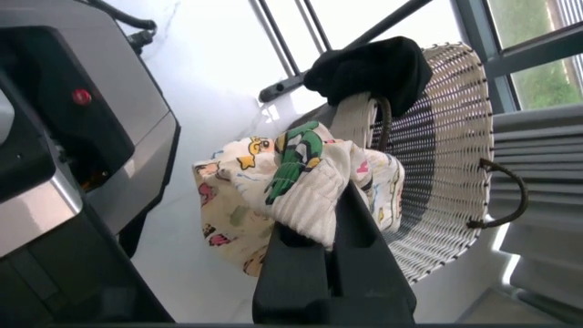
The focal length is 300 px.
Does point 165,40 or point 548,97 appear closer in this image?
point 165,40

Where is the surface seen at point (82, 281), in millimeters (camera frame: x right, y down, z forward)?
(-248, 140, 347)

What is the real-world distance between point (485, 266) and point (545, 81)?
79.7 centimetres

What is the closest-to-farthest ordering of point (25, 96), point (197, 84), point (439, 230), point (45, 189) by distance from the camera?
1. point (45, 189)
2. point (25, 96)
3. point (439, 230)
4. point (197, 84)

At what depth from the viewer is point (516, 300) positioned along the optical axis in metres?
1.20

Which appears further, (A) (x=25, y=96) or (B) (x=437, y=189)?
(B) (x=437, y=189)

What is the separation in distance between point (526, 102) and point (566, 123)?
11.81 inches

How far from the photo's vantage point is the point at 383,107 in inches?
18.68

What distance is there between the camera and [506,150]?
41.34 inches

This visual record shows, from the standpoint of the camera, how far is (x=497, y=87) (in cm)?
121.1

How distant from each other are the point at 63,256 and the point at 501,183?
1312 mm

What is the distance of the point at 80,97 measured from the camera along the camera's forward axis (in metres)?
0.52

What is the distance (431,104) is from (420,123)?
5.6cm

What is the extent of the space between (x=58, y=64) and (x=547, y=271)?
1.67 m

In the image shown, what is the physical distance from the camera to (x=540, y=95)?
43.57 inches

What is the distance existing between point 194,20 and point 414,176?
757 mm

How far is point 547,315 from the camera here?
1.11m

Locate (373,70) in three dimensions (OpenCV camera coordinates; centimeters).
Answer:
(13.6, -15.3, 48.3)

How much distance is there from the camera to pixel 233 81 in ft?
2.93

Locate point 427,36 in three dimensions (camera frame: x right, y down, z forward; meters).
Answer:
(0.542, -0.501, 1.152)

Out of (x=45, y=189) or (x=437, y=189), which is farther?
(x=437, y=189)

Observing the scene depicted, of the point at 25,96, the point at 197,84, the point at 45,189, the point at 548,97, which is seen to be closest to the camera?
the point at 45,189

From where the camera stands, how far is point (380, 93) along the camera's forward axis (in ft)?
1.66
